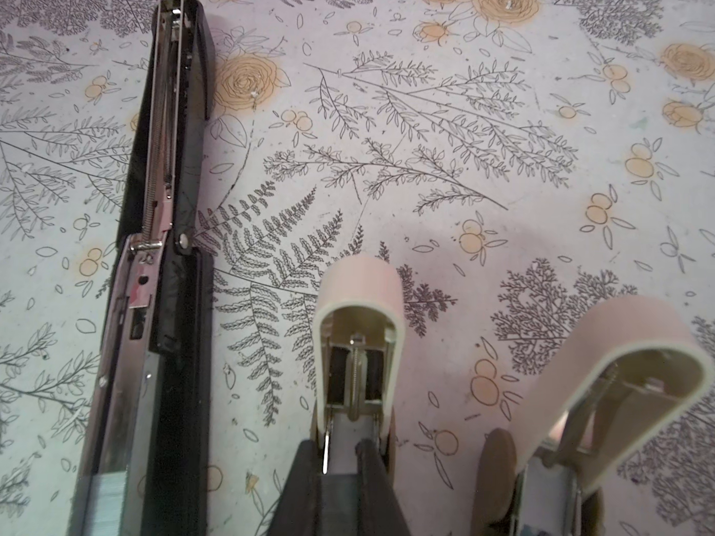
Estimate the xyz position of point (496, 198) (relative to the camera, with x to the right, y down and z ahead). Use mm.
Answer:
(66, -32, 171)

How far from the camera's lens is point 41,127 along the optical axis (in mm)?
185

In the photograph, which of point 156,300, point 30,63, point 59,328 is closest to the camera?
point 156,300

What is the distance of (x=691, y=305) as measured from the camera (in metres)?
0.153

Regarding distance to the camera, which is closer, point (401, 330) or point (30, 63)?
point (401, 330)

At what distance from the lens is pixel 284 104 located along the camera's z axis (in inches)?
7.53

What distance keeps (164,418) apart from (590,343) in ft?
0.421

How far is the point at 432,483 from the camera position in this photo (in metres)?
0.127

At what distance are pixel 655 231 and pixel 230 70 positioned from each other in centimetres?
23.5

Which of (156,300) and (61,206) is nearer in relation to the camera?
(156,300)

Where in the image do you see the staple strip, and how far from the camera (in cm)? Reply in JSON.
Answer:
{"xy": [340, 502], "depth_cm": 8.4}

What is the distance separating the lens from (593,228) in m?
0.166

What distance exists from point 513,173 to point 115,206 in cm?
20.0

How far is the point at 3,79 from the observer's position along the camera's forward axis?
19.8cm

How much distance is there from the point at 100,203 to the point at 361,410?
163mm

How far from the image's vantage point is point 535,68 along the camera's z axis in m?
0.202

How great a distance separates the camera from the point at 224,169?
17.5 cm

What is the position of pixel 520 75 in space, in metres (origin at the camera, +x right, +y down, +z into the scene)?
(0.091, -0.103, 0.200)
